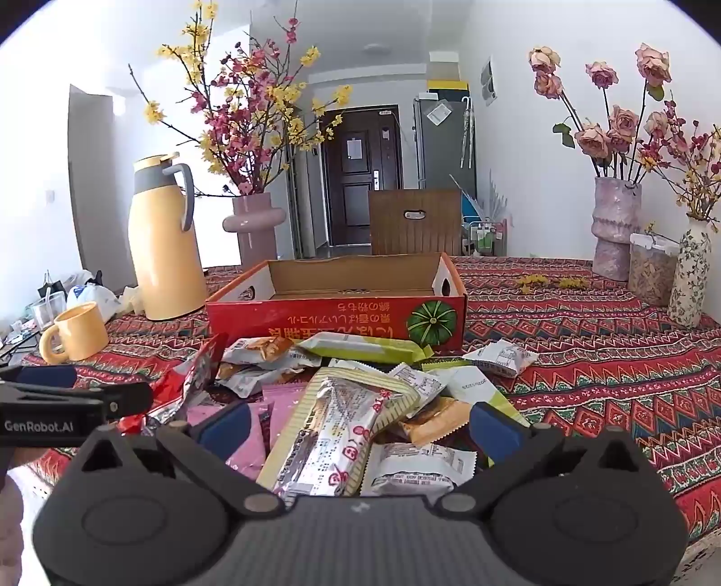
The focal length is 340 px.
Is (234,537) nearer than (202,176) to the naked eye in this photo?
Yes

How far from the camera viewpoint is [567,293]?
54.6 centimetres

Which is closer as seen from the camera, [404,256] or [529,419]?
[529,419]

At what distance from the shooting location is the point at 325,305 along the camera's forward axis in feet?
1.244

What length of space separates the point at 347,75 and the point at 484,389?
15.744 feet

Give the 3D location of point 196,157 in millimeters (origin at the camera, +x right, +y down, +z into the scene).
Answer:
(-1419, -1451, 2378)

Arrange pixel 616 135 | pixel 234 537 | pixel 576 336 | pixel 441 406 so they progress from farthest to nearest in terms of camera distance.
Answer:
pixel 616 135 > pixel 576 336 > pixel 441 406 > pixel 234 537

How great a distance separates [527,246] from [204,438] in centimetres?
187.2

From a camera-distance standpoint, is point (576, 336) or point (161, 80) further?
point (161, 80)

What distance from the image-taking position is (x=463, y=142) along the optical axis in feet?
8.953

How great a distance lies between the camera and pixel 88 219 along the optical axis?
9.358ft

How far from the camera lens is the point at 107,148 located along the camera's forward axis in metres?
2.553

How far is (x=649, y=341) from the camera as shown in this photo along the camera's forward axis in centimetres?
35.2

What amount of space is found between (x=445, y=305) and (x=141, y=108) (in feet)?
12.580

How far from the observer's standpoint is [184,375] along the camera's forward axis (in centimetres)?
26.3

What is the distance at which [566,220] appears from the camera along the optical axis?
1123mm

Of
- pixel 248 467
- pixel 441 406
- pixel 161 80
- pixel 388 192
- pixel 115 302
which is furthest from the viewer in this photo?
pixel 161 80

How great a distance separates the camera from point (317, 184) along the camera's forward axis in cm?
434.4

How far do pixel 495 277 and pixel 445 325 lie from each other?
343mm

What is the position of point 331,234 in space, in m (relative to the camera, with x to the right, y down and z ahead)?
(-0.452, -1.382, 4.955)

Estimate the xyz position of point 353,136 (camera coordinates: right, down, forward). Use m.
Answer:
(-0.113, -2.771, 4.381)

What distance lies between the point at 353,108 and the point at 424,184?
2.132 m

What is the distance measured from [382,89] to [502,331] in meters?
4.696
